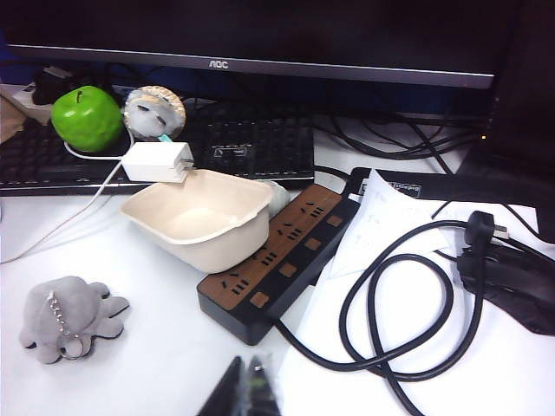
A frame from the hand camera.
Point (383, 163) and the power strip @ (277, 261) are twenty-five centimetres apart.
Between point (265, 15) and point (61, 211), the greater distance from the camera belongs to point (61, 211).
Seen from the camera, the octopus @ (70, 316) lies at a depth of thirty-five centimetres.
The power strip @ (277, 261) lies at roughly thirty-nine centimetres from the camera.
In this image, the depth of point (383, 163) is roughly fifty-six centimetres.
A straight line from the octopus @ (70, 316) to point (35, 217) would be twenty-one centimetres long.
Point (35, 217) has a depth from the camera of fifty centimetres.
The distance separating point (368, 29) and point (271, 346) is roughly thirty-four centimetres.
